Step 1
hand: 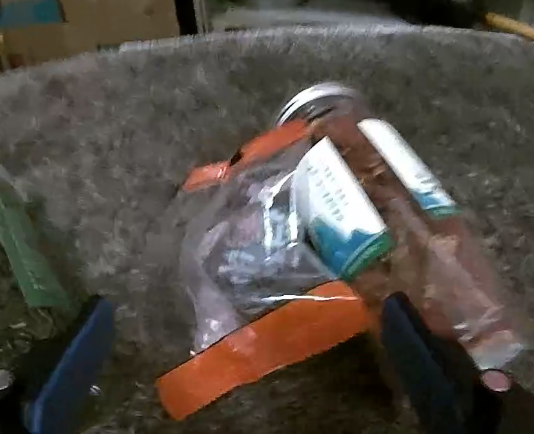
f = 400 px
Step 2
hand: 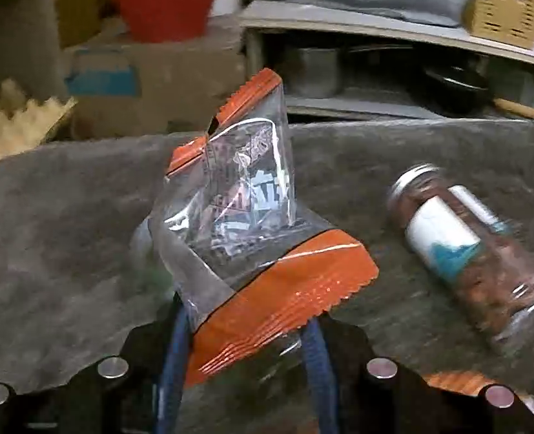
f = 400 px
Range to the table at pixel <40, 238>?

11.5in

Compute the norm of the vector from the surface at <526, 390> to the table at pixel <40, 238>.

14.8in

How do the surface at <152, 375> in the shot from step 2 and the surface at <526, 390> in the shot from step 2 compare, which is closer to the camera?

the surface at <152, 375> in the shot from step 2

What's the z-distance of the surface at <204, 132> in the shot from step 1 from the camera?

9.2in

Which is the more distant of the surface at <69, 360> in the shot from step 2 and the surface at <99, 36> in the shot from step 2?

the surface at <99, 36> in the shot from step 2

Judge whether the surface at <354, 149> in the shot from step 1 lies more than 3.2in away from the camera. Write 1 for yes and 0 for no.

1

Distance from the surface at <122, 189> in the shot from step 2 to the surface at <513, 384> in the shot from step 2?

13.5in

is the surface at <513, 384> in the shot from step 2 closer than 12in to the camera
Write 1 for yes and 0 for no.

1

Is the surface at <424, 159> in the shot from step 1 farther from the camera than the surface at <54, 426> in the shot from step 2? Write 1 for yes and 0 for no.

1

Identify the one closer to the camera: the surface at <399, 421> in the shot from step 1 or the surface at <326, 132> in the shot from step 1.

the surface at <399, 421> in the shot from step 1

